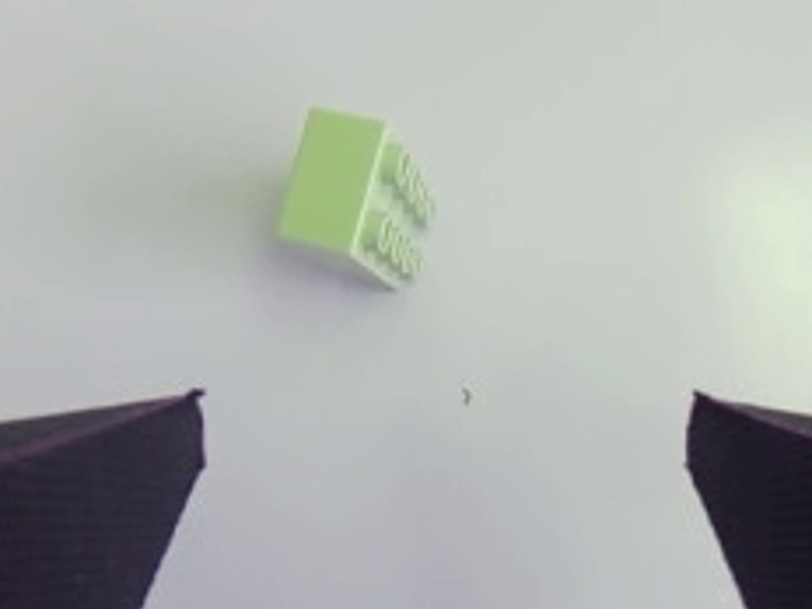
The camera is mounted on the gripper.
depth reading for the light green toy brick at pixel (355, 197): 173 mm
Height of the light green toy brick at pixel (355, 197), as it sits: 63 mm
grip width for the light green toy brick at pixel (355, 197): 32 mm
